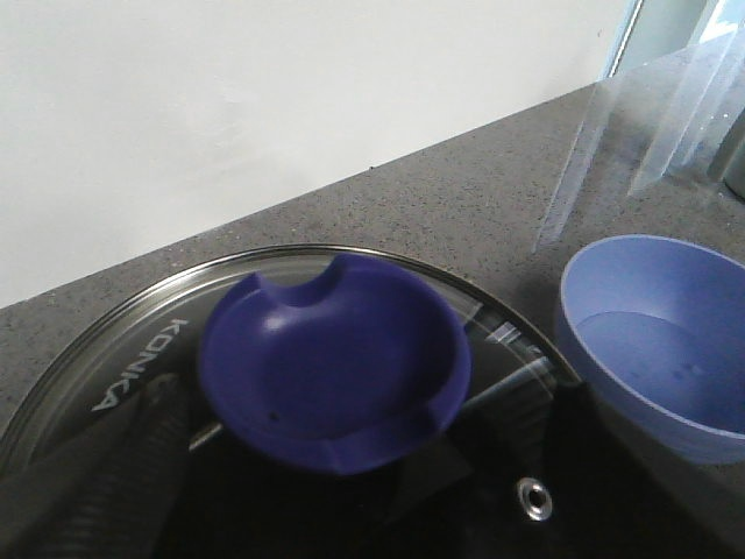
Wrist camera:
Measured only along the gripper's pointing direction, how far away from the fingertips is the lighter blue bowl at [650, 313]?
about 25.0 centimetres

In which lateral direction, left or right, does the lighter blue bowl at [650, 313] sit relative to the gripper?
right

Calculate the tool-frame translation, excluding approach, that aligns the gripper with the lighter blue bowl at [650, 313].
right 19.0 centimetres / down 10.0 centimetres

